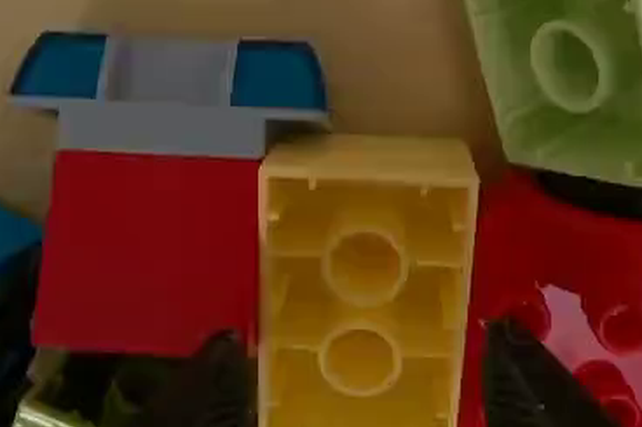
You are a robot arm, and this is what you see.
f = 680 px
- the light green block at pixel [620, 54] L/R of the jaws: Right
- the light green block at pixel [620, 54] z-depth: 0.087 metres
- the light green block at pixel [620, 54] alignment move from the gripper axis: Right: 0.032 metres, up: 0.041 metres
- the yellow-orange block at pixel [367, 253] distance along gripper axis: 0.013 metres
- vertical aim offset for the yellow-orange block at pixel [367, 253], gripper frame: Up: 0.008 metres
